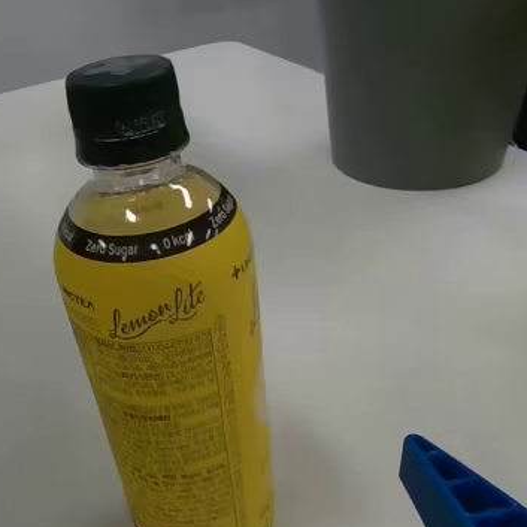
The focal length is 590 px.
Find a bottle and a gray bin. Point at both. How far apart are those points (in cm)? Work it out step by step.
Bottle: pixel (157, 281), depth ~ 15.9 cm
Gray bin: pixel (432, 12), depth ~ 41.2 cm
Gap in the image plane ~ 26.6 cm
Depth gap = 41.2 - 15.9 = 25.3 cm
Distance = sqrt(gap in the image plane**2 + depth gap**2) = sqrt(26.6**2 + 25.3**2) = 36.7 cm
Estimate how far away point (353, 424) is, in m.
0.310
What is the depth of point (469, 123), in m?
0.466
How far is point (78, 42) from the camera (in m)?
1.781
